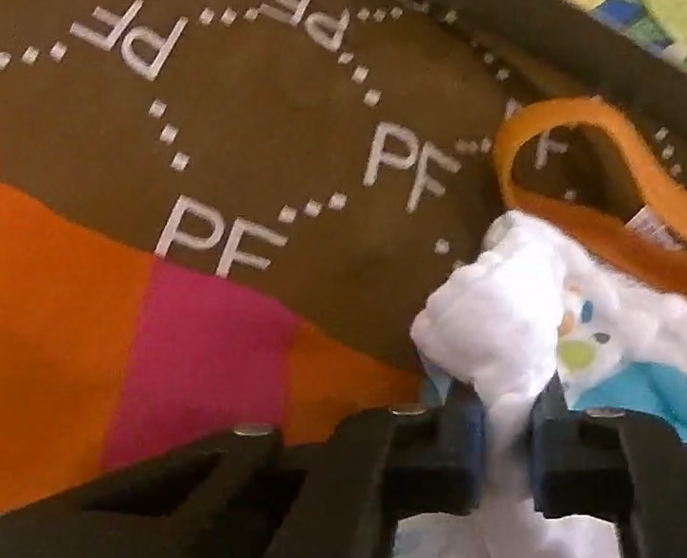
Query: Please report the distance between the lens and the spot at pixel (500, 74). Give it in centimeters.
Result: 28 centimetres
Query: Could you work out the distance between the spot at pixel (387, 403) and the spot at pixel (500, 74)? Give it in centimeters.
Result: 16 centimetres
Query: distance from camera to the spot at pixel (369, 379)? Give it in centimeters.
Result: 19 centimetres
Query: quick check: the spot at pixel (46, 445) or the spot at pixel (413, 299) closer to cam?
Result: the spot at pixel (46, 445)
